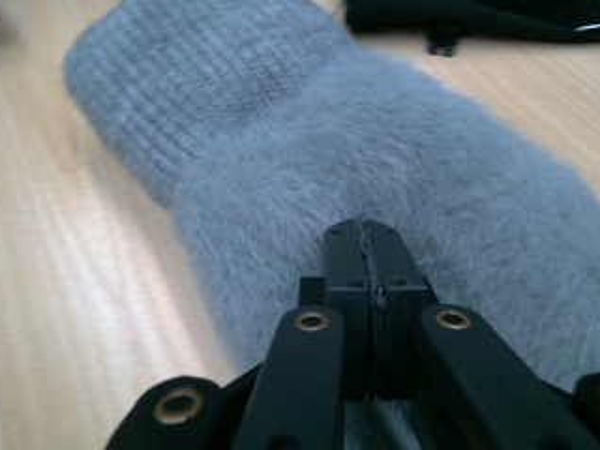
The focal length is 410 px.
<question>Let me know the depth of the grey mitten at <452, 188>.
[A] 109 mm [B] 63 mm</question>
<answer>A</answer>
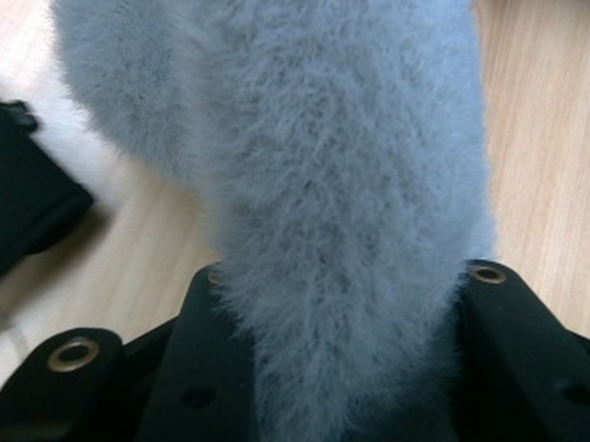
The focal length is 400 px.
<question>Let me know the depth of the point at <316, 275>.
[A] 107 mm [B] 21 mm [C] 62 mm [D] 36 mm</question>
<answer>C</answer>
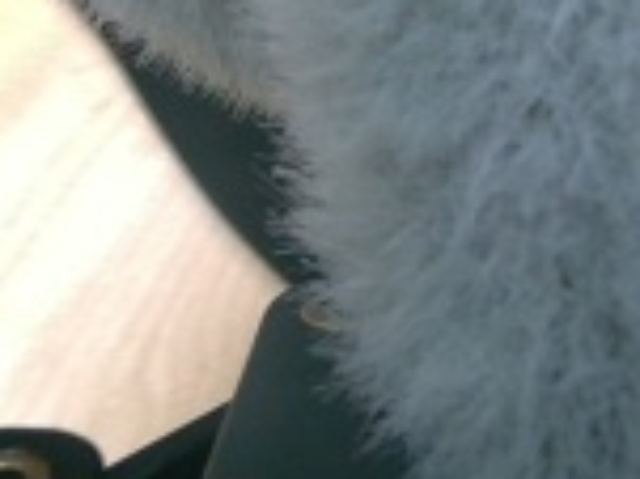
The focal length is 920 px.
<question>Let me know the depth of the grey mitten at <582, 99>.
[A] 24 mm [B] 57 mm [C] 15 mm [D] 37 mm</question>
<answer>B</answer>
